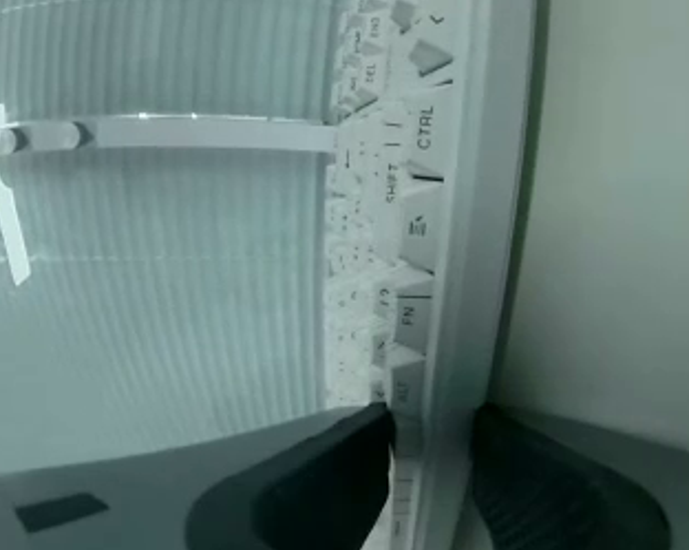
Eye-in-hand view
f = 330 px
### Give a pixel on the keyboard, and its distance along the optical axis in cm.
[440, 182], 8 centimeters

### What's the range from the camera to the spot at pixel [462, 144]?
About 7 centimeters.

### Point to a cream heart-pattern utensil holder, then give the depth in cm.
I can't spot any cream heart-pattern utensil holder.

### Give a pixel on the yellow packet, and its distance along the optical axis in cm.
There isn't a yellow packet in this view.

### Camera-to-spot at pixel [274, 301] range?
About 48 centimeters.

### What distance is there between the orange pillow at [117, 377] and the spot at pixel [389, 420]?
There isn't an orange pillow in this view.

